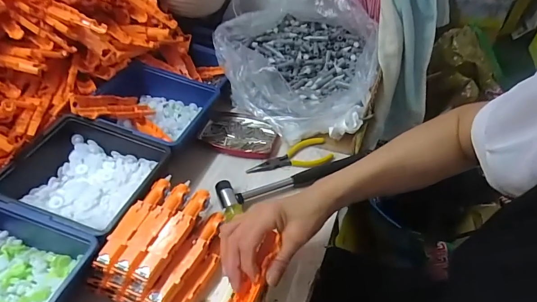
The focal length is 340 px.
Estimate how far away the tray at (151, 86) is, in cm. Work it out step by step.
Opposite edges: (98, 86), (205, 120)
True size parallel to the image plane ≈ 17.3 cm
Size in pixels = √((205 − 98)² + (120 − 86)²) = 112 px
Depth = focal length × true size / size in pixels = 340 × 17.3 / 112 = 52.5 cm
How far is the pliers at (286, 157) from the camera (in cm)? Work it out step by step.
Opposite edges: (246, 173), (332, 154)
True size parallel to the image plane ≈ 12.9 cm
Size in pixels = √((332 − 246)² + (173 − 154)²) = 88 px
Depth = focal length × true size / size in pixels = 340 × 12.9 / 88 = 49.8 cm
